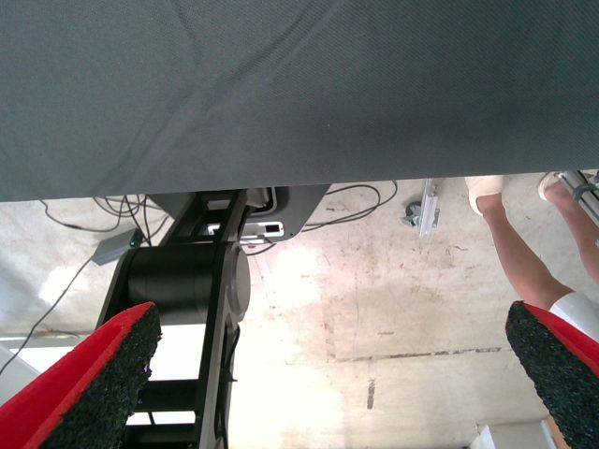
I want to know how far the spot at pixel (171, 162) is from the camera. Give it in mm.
202mm
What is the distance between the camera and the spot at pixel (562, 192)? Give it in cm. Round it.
121cm
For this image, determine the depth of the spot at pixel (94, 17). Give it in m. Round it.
0.15m
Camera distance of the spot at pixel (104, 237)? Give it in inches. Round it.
63in
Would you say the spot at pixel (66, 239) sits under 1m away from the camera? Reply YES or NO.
NO
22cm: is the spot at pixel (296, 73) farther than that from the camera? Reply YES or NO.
NO
